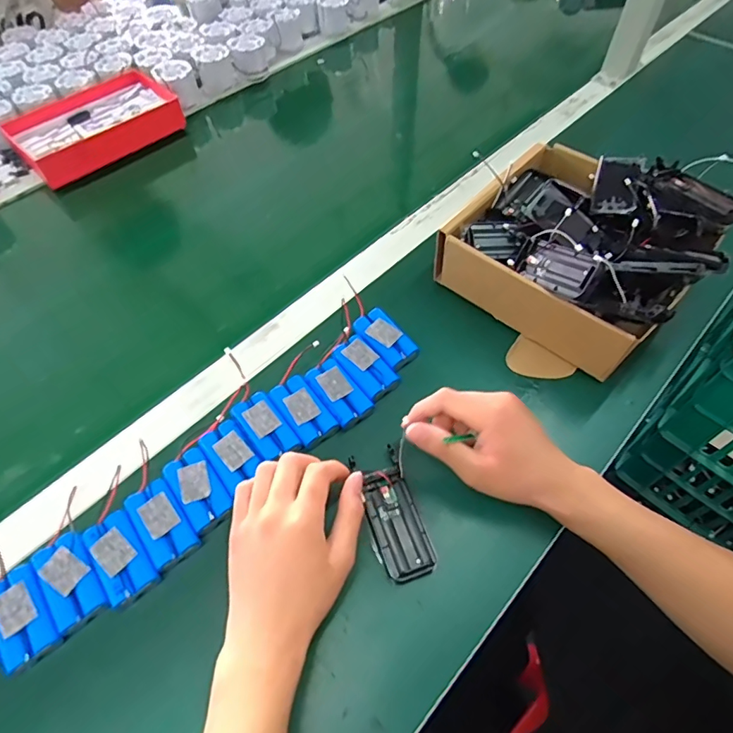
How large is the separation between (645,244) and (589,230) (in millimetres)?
55

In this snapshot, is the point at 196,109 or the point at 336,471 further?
the point at 196,109

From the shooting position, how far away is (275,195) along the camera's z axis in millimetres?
1486

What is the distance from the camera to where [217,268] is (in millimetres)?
1634

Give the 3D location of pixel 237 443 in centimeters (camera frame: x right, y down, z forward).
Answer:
(-11.2, 6.7, 41.9)

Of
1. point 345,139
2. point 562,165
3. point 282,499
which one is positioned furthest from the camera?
point 345,139

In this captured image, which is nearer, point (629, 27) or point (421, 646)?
point (421, 646)

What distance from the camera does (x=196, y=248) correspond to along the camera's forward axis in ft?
5.145

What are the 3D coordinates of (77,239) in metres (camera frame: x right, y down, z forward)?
(-0.839, -0.369, 1.401)

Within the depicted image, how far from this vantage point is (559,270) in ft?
1.415

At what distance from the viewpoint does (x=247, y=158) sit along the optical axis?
138.8 centimetres

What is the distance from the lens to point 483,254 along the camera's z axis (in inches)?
18.03

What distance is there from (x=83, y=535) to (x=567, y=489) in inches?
14.83

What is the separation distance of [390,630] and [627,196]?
1.454ft

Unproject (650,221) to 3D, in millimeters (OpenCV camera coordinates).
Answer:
(268, -137, 456)

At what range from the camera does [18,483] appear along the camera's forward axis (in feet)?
4.237

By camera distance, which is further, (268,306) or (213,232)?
(268,306)

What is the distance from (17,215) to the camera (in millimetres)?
1285

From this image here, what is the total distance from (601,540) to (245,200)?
1.409 meters

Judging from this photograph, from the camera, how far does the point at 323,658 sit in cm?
34.7

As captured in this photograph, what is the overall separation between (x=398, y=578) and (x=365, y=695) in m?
0.079

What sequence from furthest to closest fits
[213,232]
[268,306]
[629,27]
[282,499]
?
[268,306], [213,232], [629,27], [282,499]

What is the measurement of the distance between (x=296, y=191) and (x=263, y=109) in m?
0.621
